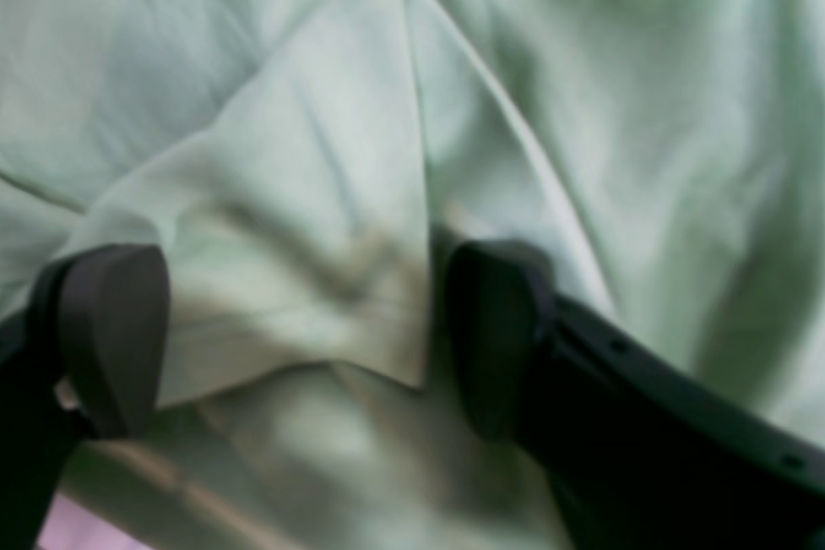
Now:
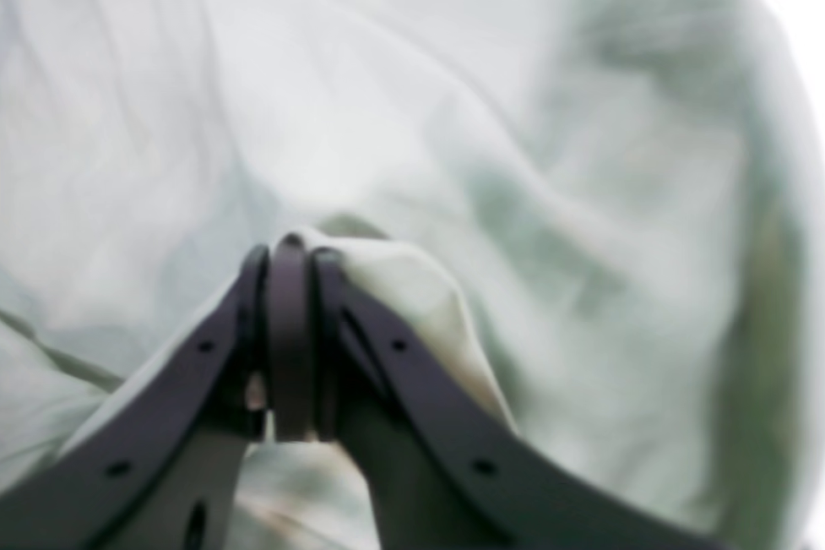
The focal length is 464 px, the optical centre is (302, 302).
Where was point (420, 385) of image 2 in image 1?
on the gripper
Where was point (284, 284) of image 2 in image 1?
moved
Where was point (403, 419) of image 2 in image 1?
on the gripper
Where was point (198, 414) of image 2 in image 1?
on the gripper
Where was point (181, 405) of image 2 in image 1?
on the gripper
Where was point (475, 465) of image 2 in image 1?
on the gripper
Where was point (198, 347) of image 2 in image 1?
on the gripper
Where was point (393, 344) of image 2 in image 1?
on the gripper
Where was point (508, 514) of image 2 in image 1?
on the gripper
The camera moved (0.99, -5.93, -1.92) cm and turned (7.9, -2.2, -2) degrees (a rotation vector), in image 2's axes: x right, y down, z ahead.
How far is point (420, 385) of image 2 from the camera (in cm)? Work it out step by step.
Match in image 1: it moves with the camera, so can't triangulate
Estimated depth: about 7.4 cm
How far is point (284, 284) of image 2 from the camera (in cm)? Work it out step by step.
Match in image 1: it moved, so can't triangulate
Estimated depth: about 9.7 cm
